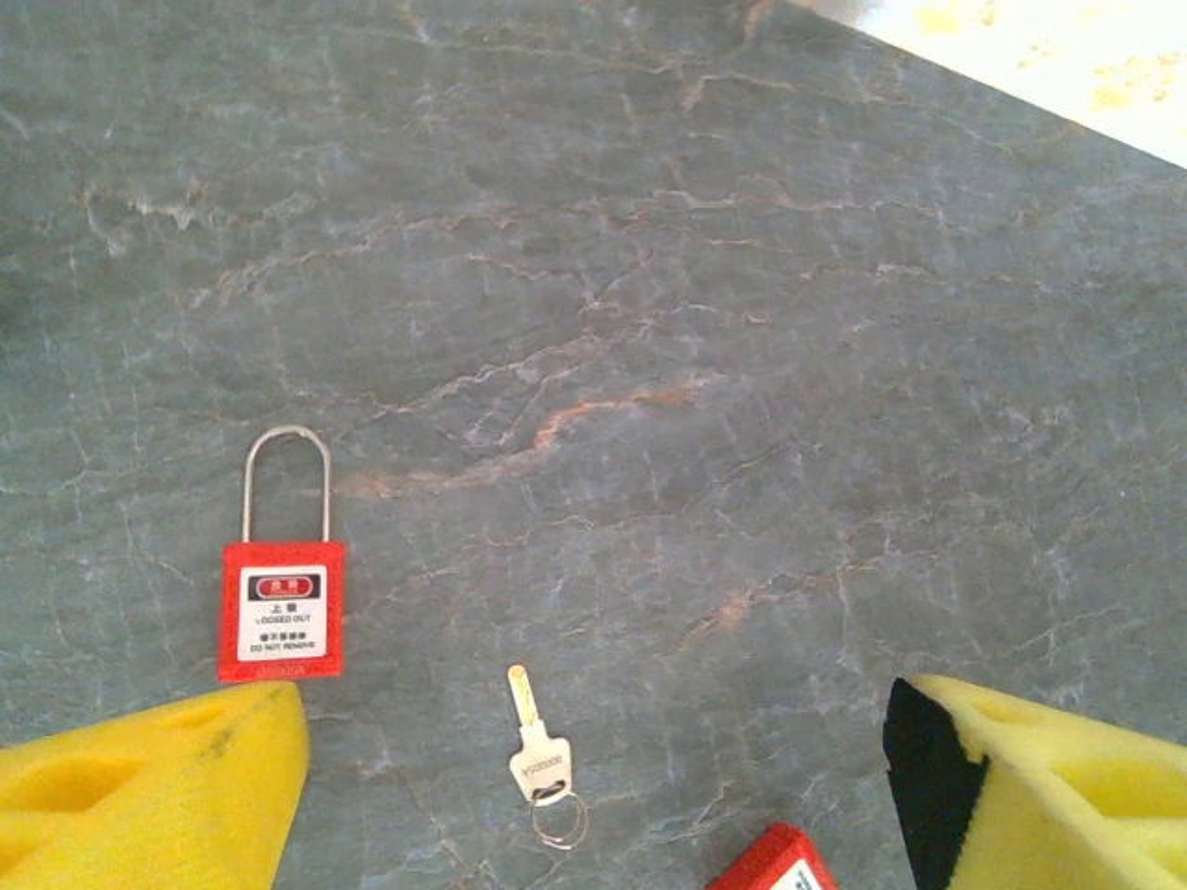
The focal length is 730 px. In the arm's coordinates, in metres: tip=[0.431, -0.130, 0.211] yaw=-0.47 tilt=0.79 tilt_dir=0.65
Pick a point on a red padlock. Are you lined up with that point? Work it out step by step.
Red padlock: at (282, 584)
Spot straight below the gripper: (390, 658)
Offset right in the image ≈ -0.039 m
Offset up in the image ≈ 0.026 m
Image right, in the arm's axes = (cos(yaw), sin(yaw)) = (cos(-0.47), sin(-0.47)) = (0.892, -0.453)
Image up, in the arm's axes = (-sin(yaw), cos(yaw)) = (0.453, 0.892)
Move = offset right * image right + offset up * image up = -0.039 * (0.892, -0.453) + 0.026 * (0.453, 0.892) = (-0.023, 0.041) m
New position = tip + move = (0.431, -0.130) + (-0.023, 0.041) = (0.408, -0.089) m
Length of the move = sqrt((-0.023)^2 + 0.041^2) = 0.047 m
Lined up (within 0.02 m)? 0.047 >= 0.02, so no
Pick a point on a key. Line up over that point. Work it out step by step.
Key: at (542, 768)
Spot straight below the gripper: (390, 658)
Offset right in the image ≈ 0.059 m
Offset up in the image ≈ -0.042 m
Image right, in the arm's axes = (cos(yaw), sin(yaw)) = (cos(-0.47), sin(-0.47)) = (0.892, -0.453)
Image up, in the arm's axes = (-sin(yaw), cos(yaw)) = (0.453, 0.892)
Move = offset right * image right + offset up * image up = 0.059 * (0.892, -0.453) + (-0.042) * (0.453, 0.892) = (0.034, -0.064) m
New position = tip + move = (0.431, -0.130) + (0.034, -0.064) = (0.465, -0.194) m
Length of the move = sqrt(0.034^2 + (-0.064)^2) = 0.072 m
Lined up already (within 0.02 m)? 0.072 >= 0.02, so no
